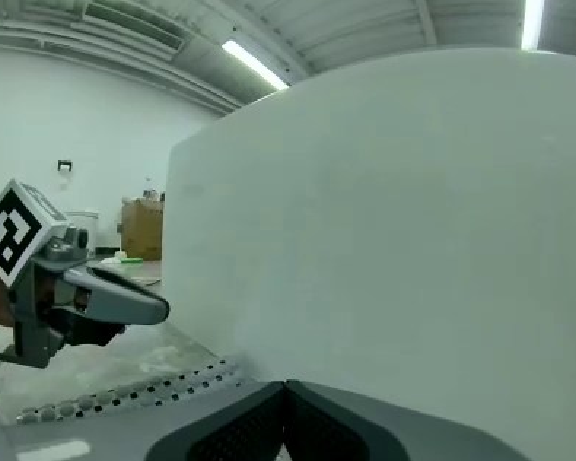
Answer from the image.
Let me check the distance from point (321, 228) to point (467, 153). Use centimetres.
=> 20.4 cm
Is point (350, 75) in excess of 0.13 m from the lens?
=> yes
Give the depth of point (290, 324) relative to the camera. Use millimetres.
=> 325 mm
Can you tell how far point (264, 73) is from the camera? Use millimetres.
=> 2671 mm
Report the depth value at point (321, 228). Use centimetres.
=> 30.8 cm
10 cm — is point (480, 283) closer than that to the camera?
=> no
